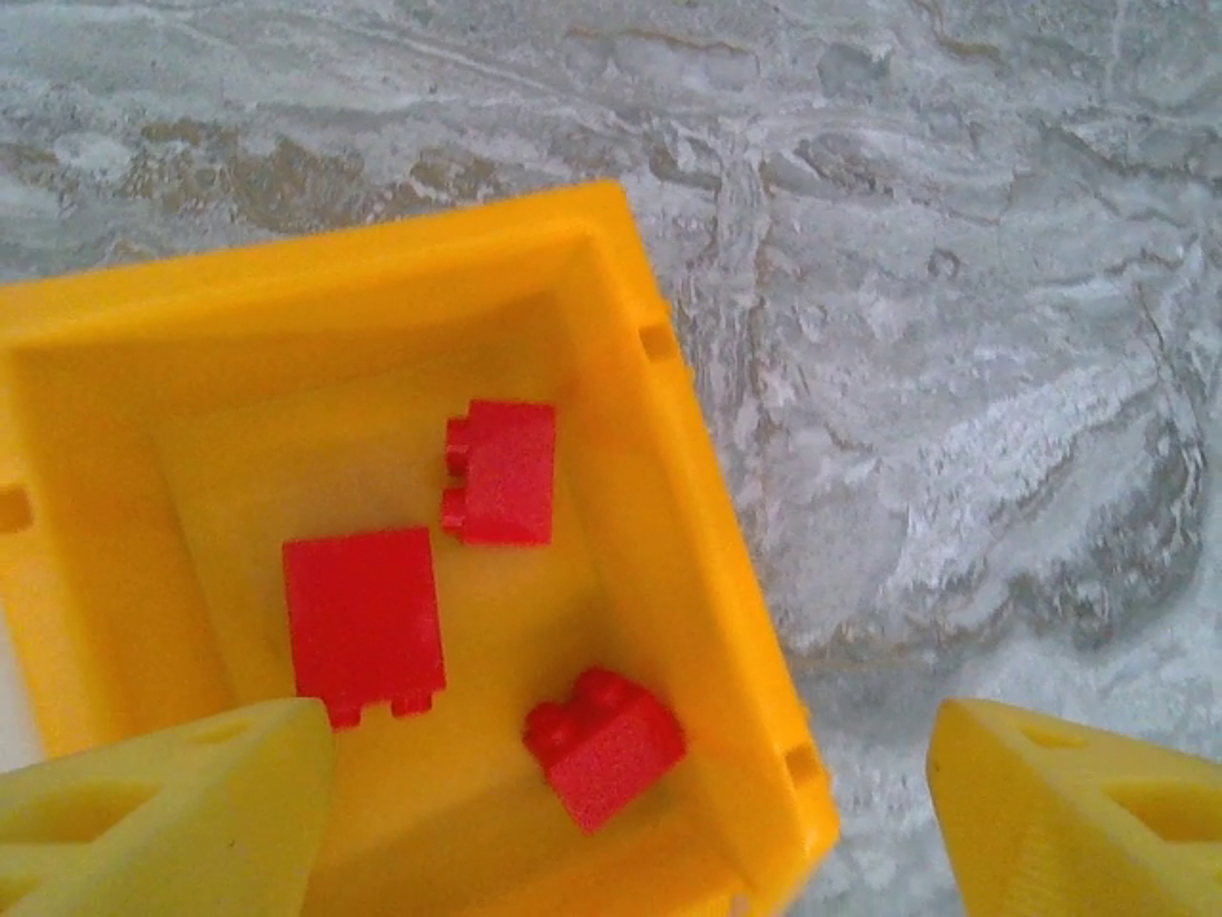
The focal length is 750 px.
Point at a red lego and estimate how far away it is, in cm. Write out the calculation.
Position in the image: (608, 744)
Endpoints: (548, 783), (655, 697)
Apparent size = sqrt((655 - 548)^2 + (783 - 697)^2) = 137 px
Physical size: about 3.3 cm
Distance = focal length * physical size / apparent size = 750 * 3.3 / 137 = 18.1 cm
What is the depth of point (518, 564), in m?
0.209
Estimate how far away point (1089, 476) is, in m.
0.282
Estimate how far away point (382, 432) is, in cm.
20.2
